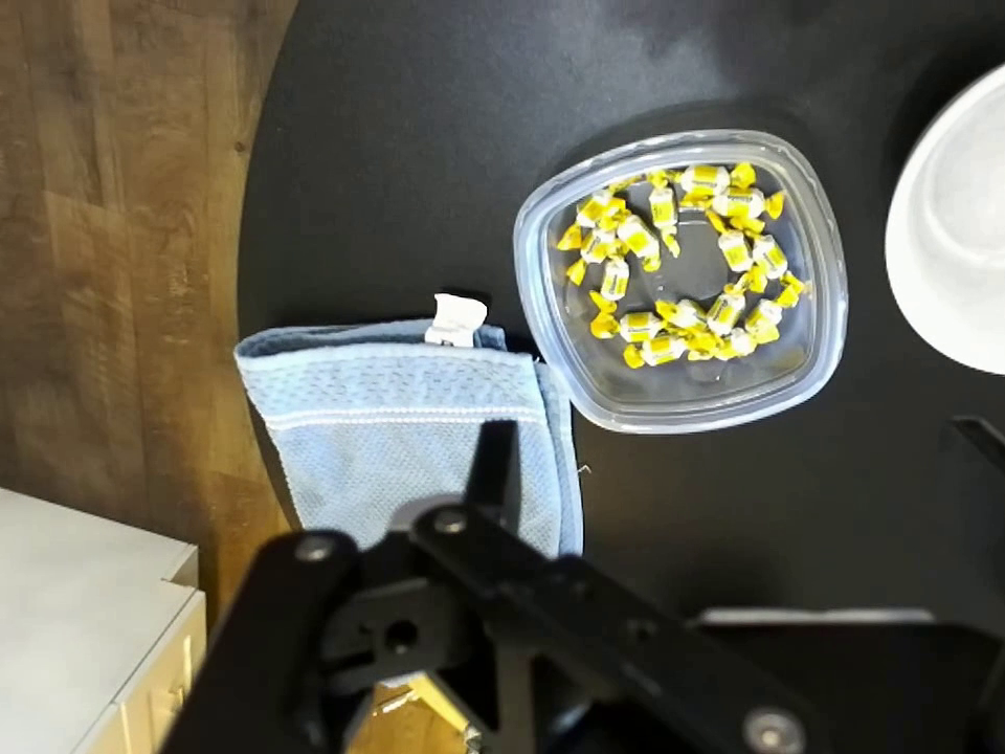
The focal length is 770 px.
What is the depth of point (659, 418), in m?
0.504
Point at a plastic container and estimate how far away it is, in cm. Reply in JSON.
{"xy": [685, 396], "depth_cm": 51.0}
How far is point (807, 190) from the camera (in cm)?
41.3
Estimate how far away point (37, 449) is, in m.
1.758
